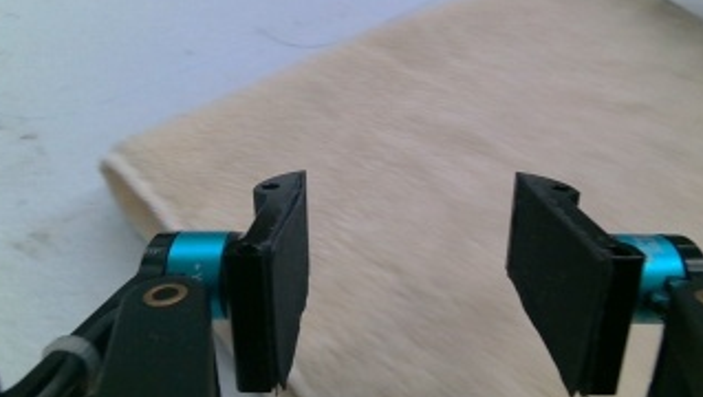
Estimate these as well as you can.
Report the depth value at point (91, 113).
20.7 centimetres
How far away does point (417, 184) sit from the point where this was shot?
19.4 centimetres
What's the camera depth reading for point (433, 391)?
14.2 centimetres
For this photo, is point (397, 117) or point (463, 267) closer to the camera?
point (463, 267)
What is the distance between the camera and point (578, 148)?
22.4 centimetres
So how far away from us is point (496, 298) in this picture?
16.2 centimetres
